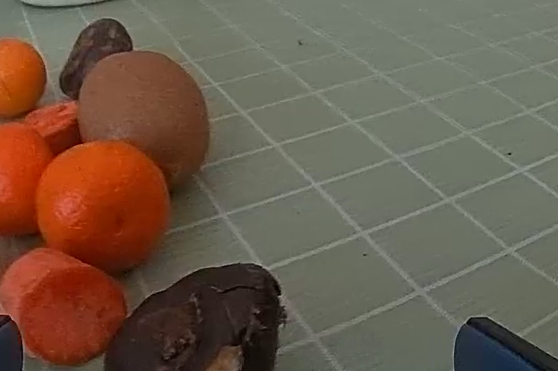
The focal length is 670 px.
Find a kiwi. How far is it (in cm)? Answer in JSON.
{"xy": [144, 108], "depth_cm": 23.3}
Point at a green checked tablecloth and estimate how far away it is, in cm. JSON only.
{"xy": [510, 117], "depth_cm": 27.9}
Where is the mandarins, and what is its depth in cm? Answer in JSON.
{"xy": [102, 204], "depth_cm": 19.7}
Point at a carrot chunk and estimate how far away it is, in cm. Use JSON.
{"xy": [64, 305], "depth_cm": 17.6}
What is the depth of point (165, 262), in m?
0.220
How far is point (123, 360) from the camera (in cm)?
15.9
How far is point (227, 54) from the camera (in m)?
0.361
